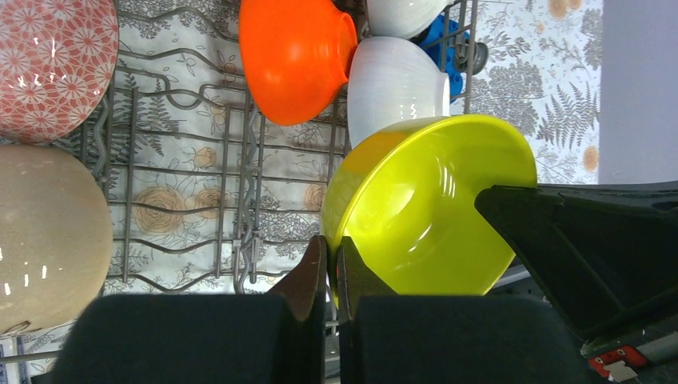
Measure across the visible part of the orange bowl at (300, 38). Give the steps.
Actual size ≈ 7.7 cm
Edges: (243, 62), (349, 62)
Size in pixels = 349 - 243 = 106 px
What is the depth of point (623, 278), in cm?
13.9
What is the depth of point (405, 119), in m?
0.25
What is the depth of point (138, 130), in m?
0.27
